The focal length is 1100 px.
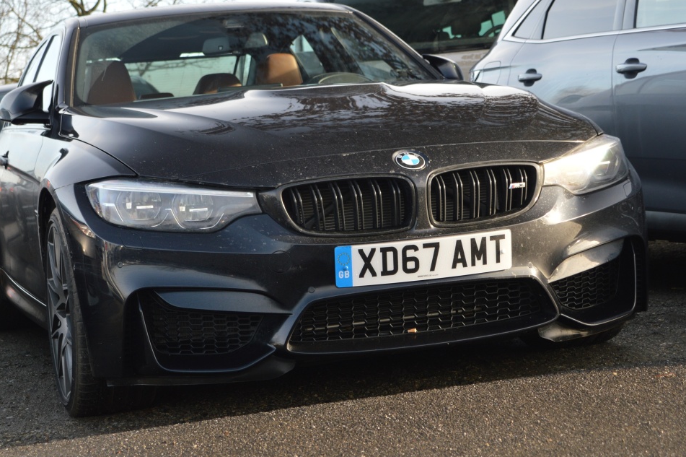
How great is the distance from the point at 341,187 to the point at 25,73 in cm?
354

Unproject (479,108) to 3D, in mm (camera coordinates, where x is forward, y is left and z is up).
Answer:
(3879, -481, 423)

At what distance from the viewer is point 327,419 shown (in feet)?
11.4

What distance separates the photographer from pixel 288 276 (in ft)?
10.9

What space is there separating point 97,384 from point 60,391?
43 cm

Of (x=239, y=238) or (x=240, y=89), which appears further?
(x=240, y=89)

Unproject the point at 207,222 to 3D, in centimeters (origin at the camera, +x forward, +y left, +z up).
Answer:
(335, 41, 2)

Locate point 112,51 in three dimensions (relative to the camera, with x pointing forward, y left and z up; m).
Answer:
(4.79, 1.01, 0.78)

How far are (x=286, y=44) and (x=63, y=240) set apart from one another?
1767 millimetres

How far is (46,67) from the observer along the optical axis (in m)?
5.45

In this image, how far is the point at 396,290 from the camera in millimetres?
3367

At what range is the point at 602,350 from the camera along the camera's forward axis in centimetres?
414

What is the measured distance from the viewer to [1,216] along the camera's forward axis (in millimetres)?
5250

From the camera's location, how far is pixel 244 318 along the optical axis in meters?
3.37

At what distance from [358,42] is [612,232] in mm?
1912

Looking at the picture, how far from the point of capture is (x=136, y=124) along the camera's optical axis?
3788 millimetres

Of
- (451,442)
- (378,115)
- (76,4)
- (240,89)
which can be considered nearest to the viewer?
(451,442)

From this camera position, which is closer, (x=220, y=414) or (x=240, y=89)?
(x=220, y=414)

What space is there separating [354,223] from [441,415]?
656 mm

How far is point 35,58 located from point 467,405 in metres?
3.64

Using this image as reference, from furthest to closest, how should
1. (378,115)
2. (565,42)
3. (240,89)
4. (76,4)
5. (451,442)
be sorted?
1. (76,4)
2. (565,42)
3. (240,89)
4. (378,115)
5. (451,442)

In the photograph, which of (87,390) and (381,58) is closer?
(87,390)

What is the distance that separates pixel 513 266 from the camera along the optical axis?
3.47 metres
